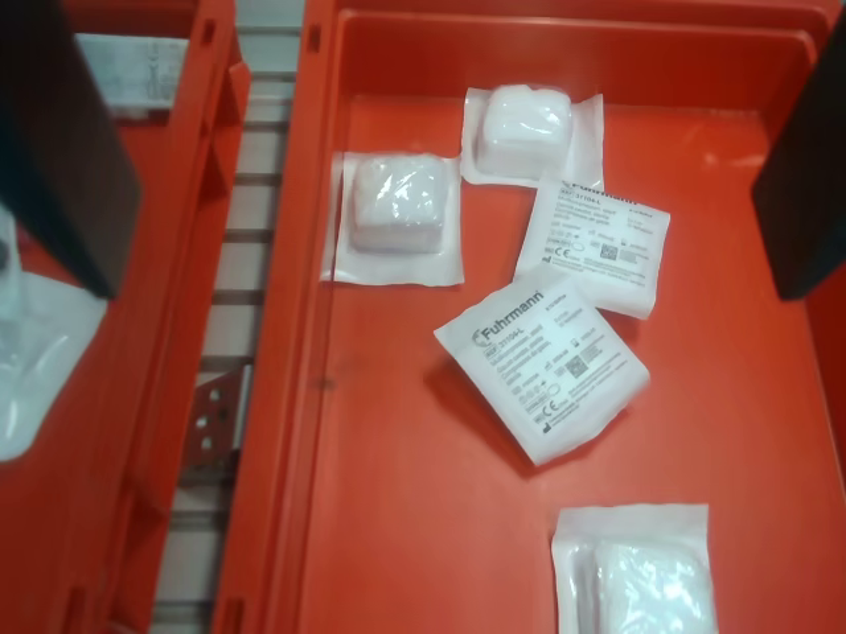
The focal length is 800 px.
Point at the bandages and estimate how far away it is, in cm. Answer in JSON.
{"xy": [542, 366], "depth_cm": 38.4}
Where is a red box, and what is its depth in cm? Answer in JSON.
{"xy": [398, 530], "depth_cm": 37.6}
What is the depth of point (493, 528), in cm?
37.7
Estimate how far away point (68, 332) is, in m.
0.414
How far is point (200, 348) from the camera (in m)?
0.408
